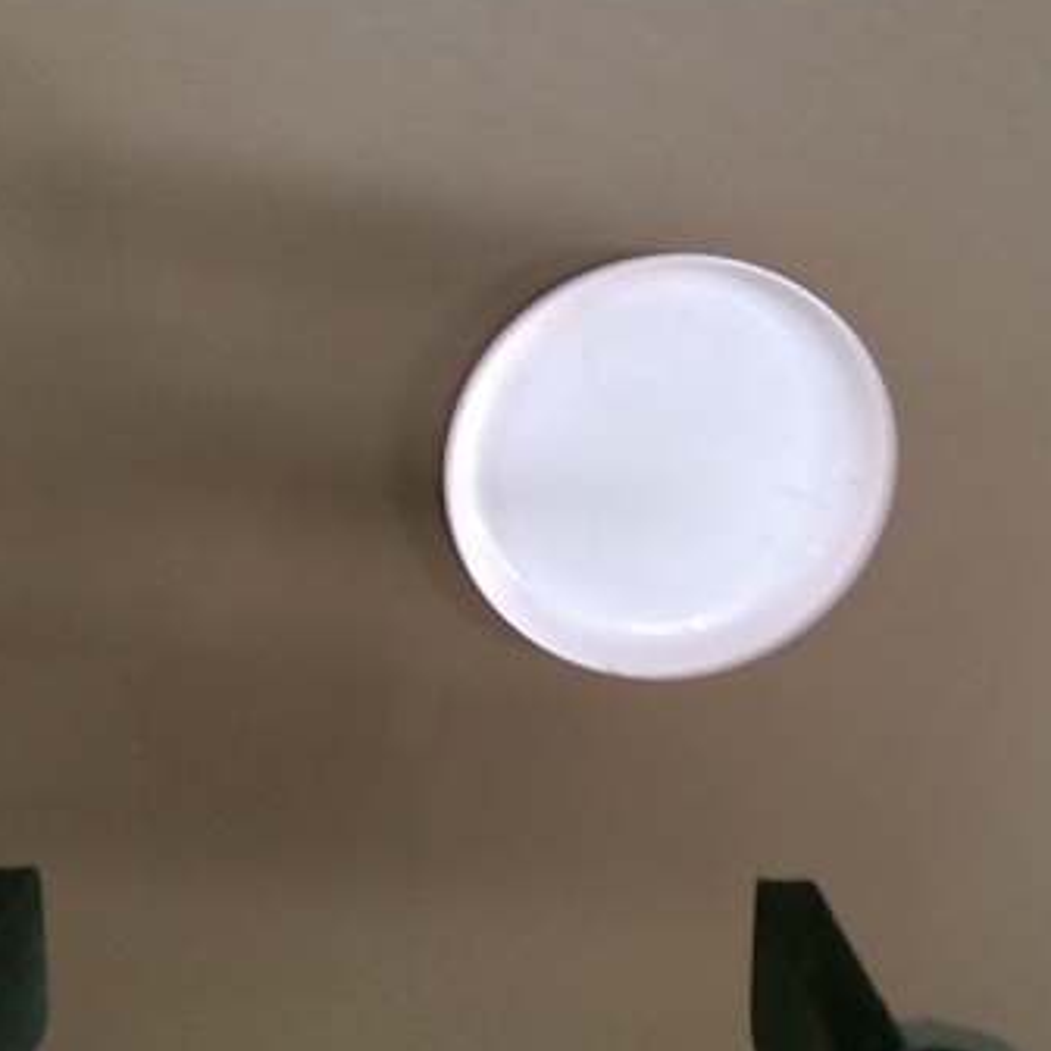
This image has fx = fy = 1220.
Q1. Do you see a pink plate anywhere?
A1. Yep.

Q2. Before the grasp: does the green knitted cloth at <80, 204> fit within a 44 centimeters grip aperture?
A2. Not in view.

